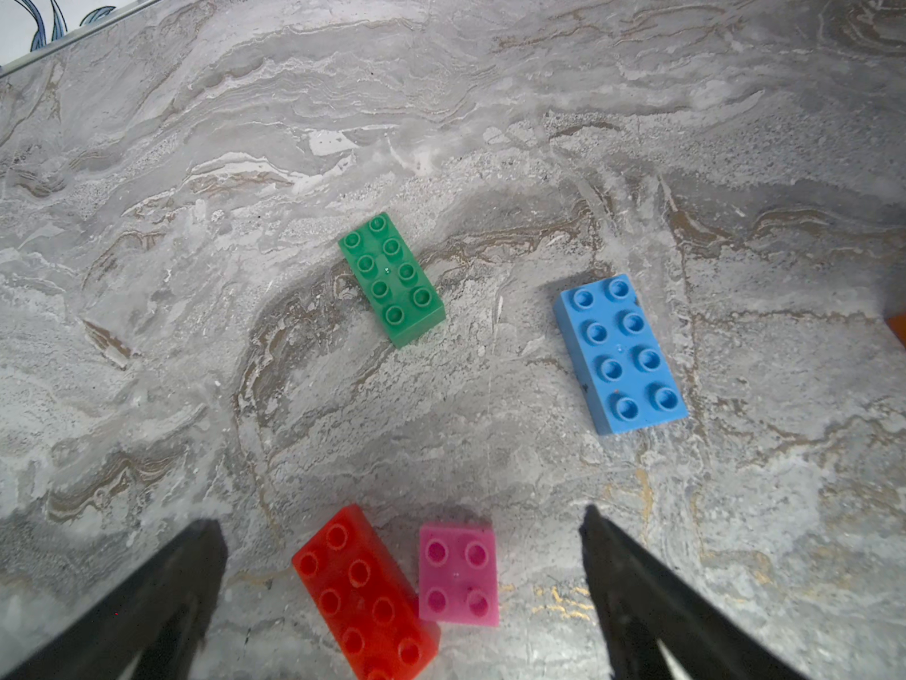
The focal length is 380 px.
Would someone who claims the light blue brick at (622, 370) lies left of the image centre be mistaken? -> yes
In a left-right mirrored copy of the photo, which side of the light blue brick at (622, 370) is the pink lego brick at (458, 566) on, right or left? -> right
